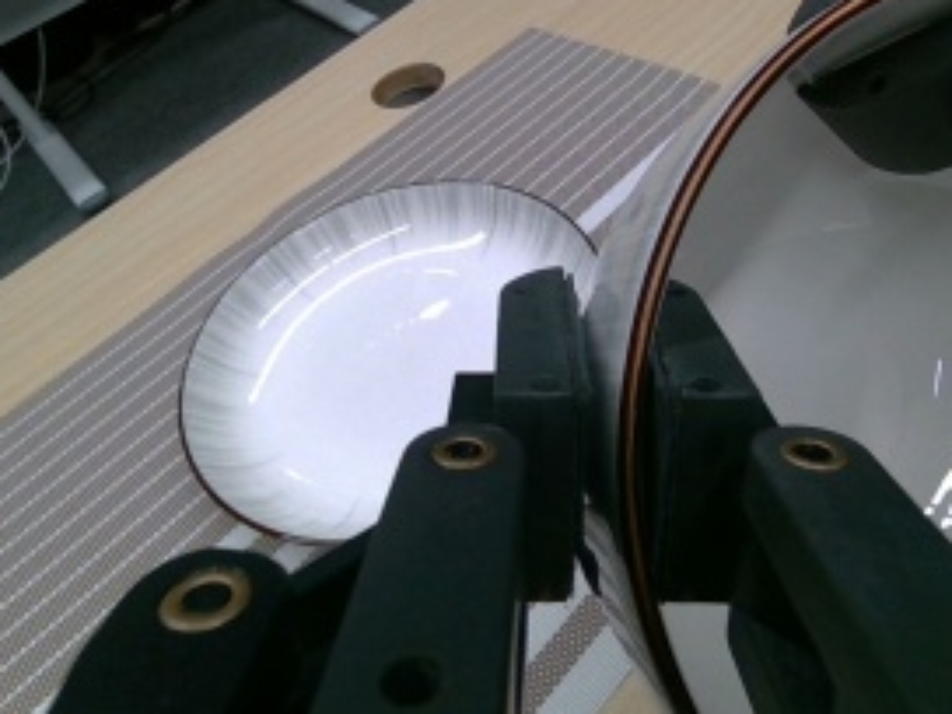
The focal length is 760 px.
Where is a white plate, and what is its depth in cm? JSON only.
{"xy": [344, 327], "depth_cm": 35.0}
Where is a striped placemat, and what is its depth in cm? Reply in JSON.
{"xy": [68, 502], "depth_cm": 32.7}
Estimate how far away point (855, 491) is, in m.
0.062
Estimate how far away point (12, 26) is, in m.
1.626
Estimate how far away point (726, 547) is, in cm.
7.4
